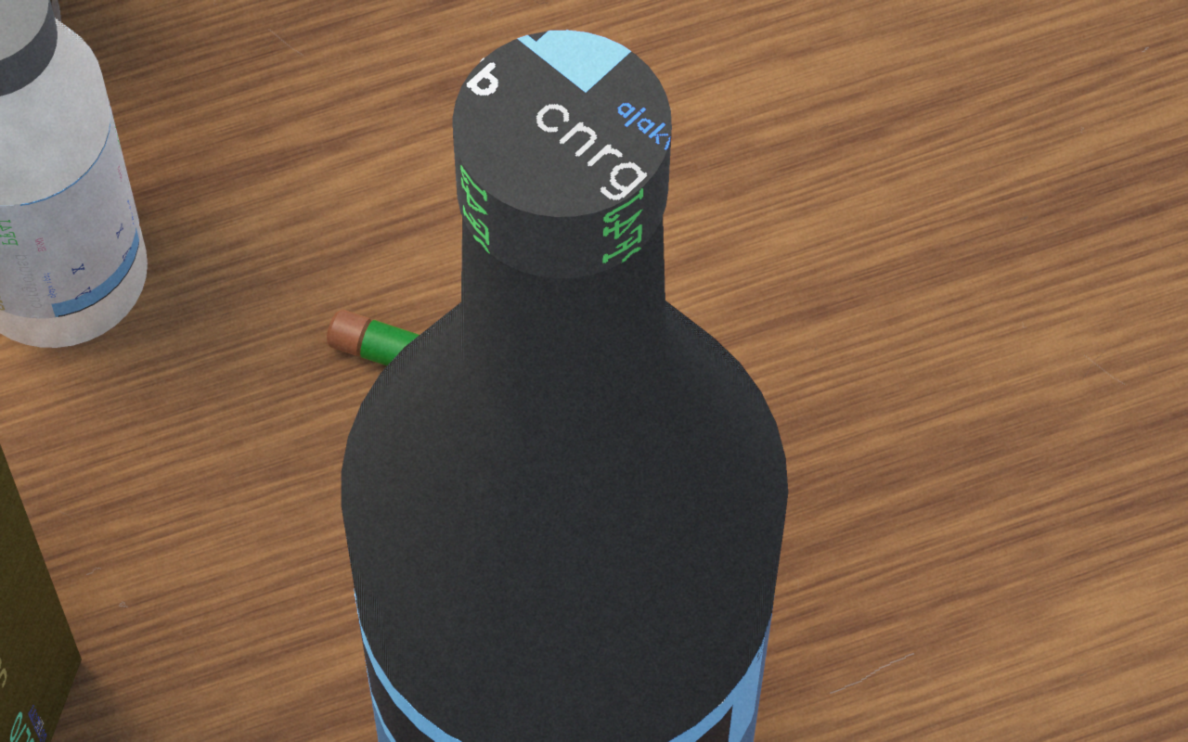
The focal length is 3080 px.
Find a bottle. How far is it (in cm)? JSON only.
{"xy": [563, 445], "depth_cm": 47.2}
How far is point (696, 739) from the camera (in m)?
0.548
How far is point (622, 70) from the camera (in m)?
0.425
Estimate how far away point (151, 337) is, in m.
0.746
